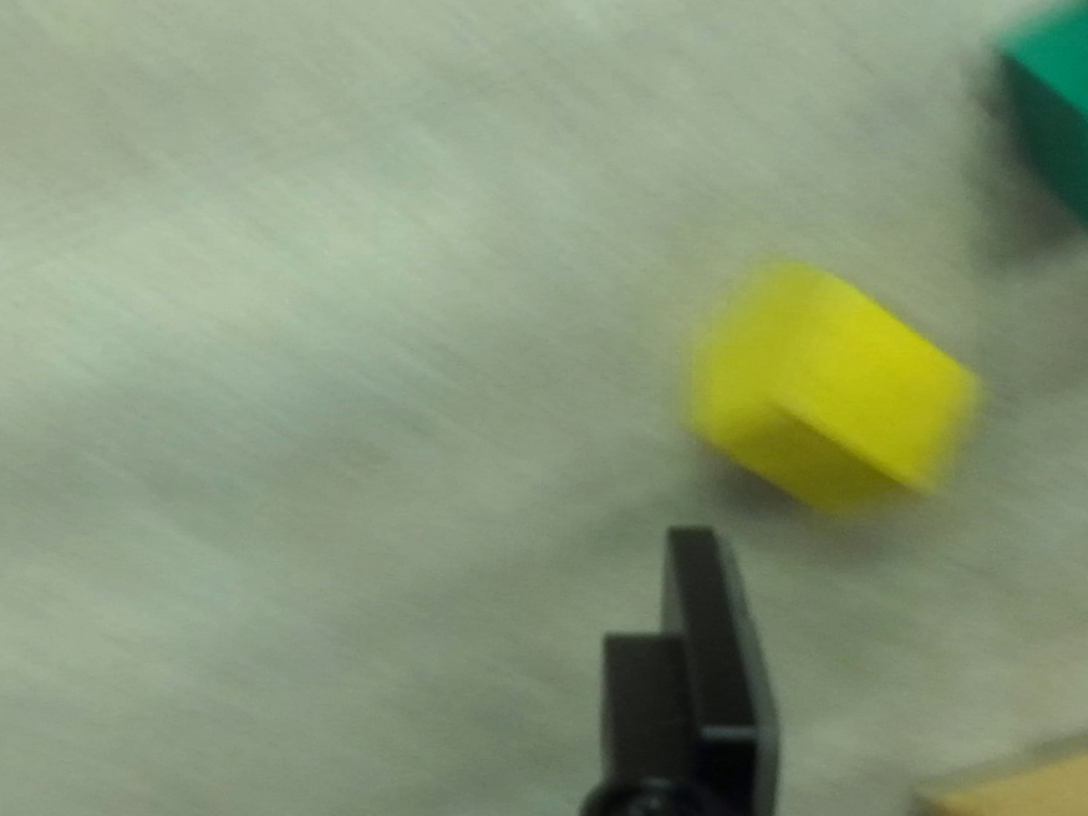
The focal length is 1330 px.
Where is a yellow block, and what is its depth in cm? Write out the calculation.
Position in the image: (833, 389)
Endpoints: (710, 324), (948, 467)
Size in the image = √((948 − 710)² + (467 − 324)²) = 278 px
Actual size ≈ 5.6 cm
Distance = focal length × actual size / size in the image = 1330 × 5.6 / 278 = 26.8 cm
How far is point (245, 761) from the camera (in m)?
0.335
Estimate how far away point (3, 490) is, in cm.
27.4
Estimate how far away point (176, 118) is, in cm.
23.4
